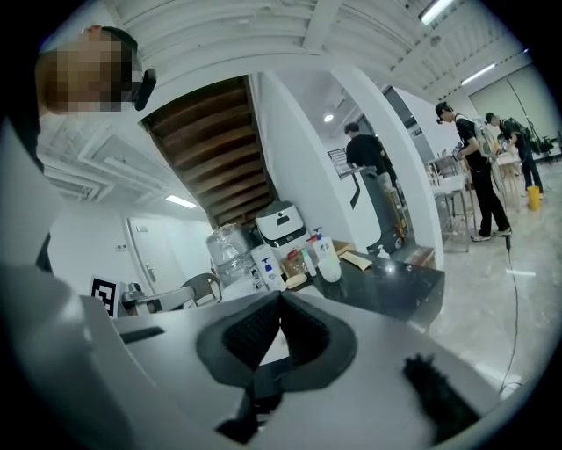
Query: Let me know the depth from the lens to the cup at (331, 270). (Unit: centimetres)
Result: 47.0
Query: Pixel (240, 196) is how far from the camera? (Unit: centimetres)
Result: 237.6
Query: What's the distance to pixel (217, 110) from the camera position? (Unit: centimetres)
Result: 120.5
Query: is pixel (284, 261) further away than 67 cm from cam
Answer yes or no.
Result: Yes.
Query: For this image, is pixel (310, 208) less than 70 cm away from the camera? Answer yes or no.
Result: No.
